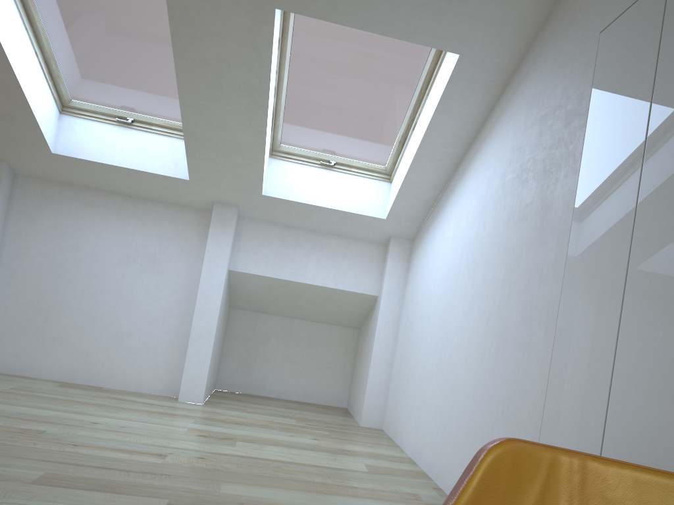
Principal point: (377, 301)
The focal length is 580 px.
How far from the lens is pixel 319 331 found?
6.11 meters

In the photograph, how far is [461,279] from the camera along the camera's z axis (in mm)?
3725

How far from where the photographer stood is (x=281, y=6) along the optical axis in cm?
315

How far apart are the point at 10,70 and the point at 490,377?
3587 millimetres

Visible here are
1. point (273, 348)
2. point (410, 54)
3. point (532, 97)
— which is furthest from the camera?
point (273, 348)

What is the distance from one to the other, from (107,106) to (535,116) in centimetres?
338

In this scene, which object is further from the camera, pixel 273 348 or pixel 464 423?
pixel 273 348

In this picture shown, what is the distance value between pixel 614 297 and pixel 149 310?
13.5ft

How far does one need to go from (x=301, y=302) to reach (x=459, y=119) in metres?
2.56

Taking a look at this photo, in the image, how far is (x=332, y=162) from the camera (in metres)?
4.90

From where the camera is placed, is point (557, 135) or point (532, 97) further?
point (532, 97)

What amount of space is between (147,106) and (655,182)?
12.9 feet

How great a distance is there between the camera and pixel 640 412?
1777 mm

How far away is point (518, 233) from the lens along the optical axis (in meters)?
2.96

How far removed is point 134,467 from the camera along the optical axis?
285 cm

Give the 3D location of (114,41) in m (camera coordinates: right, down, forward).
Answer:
(-1.79, -1.77, 3.98)

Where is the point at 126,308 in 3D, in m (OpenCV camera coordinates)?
(-2.15, 0.07, 5.00)

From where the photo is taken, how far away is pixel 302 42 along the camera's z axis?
384 centimetres

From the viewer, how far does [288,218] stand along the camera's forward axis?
16.9ft

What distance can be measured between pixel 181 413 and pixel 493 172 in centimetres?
285

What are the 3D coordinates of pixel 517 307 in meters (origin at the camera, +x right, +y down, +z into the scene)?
(0.67, 0.03, 2.82)

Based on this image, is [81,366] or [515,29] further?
[81,366]

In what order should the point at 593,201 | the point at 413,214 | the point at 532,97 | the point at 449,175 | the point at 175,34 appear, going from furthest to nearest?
1. the point at 413,214
2. the point at 449,175
3. the point at 175,34
4. the point at 532,97
5. the point at 593,201
